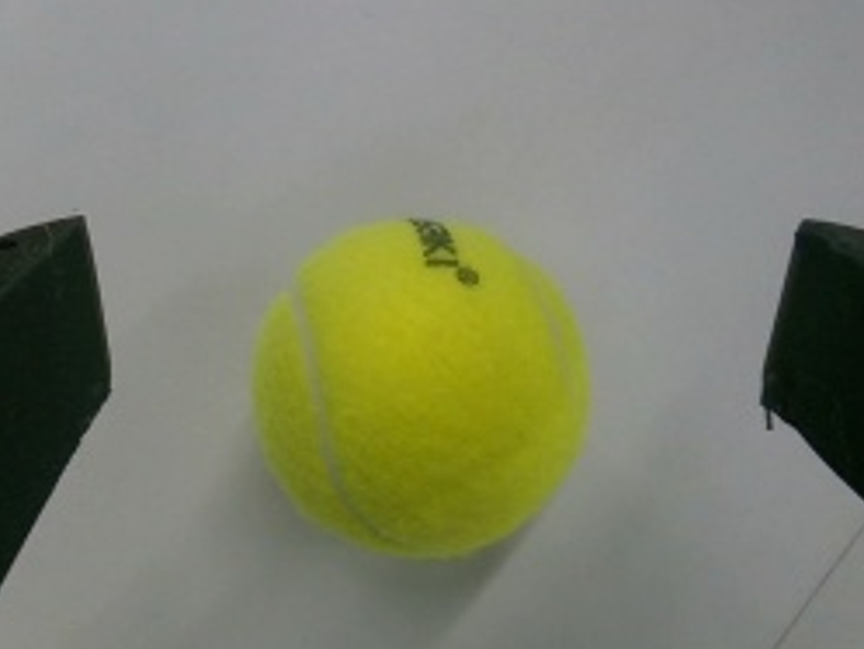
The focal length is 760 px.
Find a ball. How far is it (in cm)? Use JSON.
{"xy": [425, 383], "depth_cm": 12.0}
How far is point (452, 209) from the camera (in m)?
0.200
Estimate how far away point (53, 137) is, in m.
0.196
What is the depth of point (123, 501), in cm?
17.1
